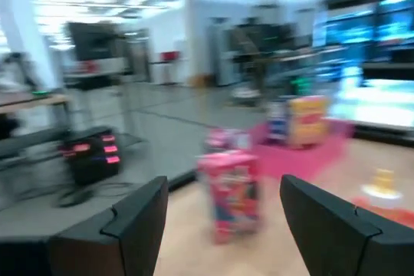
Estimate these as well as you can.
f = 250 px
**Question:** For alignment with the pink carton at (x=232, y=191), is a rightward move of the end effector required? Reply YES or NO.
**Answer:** YES

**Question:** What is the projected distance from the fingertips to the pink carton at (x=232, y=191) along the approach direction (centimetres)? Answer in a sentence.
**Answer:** The axial distance from the jaws to the pink carton at (x=232, y=191) is 19.7 centimetres.

